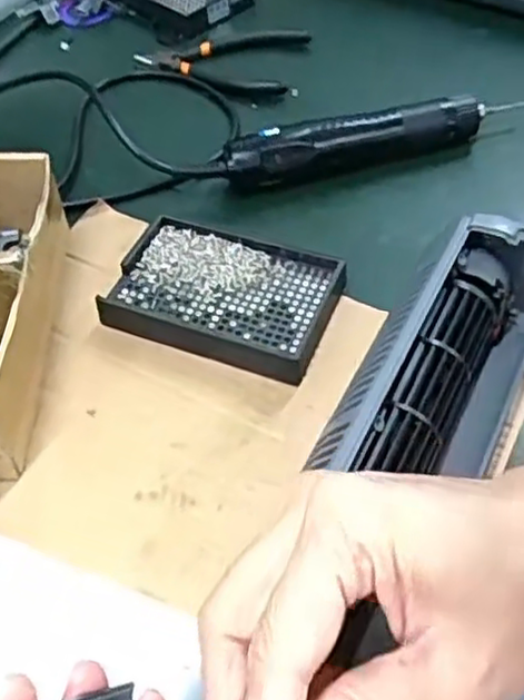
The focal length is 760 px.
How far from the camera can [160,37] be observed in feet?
2.298

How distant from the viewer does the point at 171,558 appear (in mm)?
385

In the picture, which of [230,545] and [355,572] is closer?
[355,572]

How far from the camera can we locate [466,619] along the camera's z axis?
0.206 metres

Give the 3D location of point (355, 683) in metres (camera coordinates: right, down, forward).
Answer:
(0.026, 0.092, 0.219)

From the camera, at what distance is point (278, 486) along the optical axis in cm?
40.9

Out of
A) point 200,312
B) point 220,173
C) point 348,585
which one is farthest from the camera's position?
point 220,173

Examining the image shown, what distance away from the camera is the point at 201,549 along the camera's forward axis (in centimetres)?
38.9

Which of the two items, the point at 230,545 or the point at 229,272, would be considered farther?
the point at 229,272

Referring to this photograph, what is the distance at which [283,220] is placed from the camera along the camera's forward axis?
54.0 centimetres

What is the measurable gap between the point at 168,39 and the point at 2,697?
616mm

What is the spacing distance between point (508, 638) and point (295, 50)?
0.575 meters

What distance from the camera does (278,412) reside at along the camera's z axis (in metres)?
0.440

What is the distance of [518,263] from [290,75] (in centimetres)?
29.6

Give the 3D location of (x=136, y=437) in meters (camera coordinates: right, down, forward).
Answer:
(-0.071, 0.049, 0.432)

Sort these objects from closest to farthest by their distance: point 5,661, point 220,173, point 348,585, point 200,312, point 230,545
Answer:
point 348,585 < point 5,661 < point 230,545 < point 200,312 < point 220,173

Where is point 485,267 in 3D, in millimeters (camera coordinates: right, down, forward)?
(123, -46, 422)

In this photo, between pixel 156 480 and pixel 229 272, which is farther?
pixel 229 272

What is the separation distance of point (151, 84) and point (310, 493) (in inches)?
20.47

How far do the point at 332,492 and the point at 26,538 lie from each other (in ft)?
0.776

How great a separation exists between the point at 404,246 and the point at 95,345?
8.57 inches

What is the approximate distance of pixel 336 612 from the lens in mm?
204

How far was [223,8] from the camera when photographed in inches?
27.97
